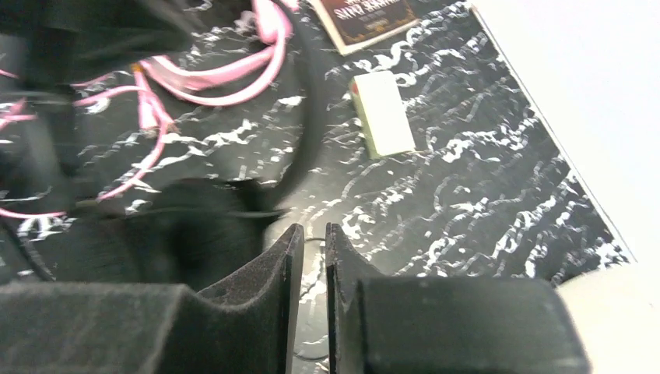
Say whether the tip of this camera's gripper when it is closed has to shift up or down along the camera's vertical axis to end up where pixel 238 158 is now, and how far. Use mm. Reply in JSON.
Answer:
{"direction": "up", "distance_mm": 58}

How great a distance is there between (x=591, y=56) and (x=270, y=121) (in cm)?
46.9

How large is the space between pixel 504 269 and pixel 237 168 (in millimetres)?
414

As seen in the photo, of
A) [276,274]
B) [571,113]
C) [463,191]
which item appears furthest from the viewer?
[571,113]

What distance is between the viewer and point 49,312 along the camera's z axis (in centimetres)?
3.1

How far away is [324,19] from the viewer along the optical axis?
477 mm

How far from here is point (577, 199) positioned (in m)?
0.556

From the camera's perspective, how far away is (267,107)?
0.450 meters

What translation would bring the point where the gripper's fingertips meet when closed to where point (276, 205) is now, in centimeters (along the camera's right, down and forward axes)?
(-6.2, 0.1, 28.6)

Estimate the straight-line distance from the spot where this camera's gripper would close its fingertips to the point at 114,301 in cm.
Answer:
11.8

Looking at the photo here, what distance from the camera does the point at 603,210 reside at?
1.856 ft

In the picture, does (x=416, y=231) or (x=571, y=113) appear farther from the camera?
(x=571, y=113)

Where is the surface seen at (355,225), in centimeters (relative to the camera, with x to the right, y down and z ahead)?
(3.3, 4.7, 45.7)

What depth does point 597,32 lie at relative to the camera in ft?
1.512

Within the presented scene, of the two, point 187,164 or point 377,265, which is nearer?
point 187,164

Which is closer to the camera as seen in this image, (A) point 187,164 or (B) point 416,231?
(A) point 187,164

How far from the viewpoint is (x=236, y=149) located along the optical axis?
43.2 centimetres

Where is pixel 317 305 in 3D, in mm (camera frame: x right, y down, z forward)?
(-16, 147, 430)

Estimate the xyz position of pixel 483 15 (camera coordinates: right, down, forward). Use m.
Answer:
(0.258, -0.293, 0.562)

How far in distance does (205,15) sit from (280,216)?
28.8 centimetres

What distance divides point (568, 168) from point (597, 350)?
12.39 inches

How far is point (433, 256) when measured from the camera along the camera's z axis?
1.569ft

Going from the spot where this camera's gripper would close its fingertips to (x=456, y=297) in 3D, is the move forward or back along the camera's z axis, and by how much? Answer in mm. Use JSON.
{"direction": "back", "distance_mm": 116}

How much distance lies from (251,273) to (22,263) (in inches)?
16.47

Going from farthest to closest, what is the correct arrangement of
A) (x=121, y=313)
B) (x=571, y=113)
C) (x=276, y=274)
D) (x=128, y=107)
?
1. (x=571, y=113)
2. (x=128, y=107)
3. (x=276, y=274)
4. (x=121, y=313)

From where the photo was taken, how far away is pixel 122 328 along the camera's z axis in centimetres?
3.0

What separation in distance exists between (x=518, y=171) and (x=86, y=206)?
1.972 ft
